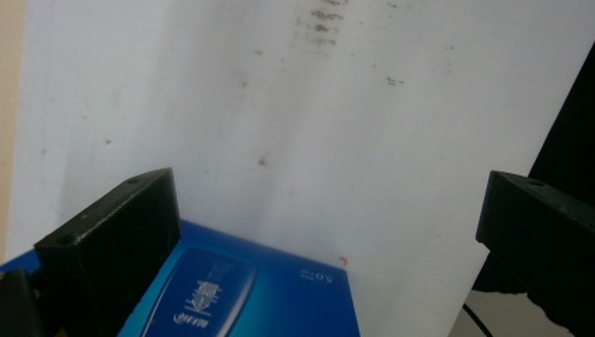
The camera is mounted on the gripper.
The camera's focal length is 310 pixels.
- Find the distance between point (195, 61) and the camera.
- 0.285 m
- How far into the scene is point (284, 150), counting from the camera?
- 0.301 m
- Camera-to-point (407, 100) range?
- 0.288 m
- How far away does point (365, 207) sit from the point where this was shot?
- 0.312 m
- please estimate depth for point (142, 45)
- 0.284 m
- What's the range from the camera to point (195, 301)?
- 0.215 m
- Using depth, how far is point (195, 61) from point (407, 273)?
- 0.305 m
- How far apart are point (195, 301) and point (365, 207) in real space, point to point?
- 0.180 m
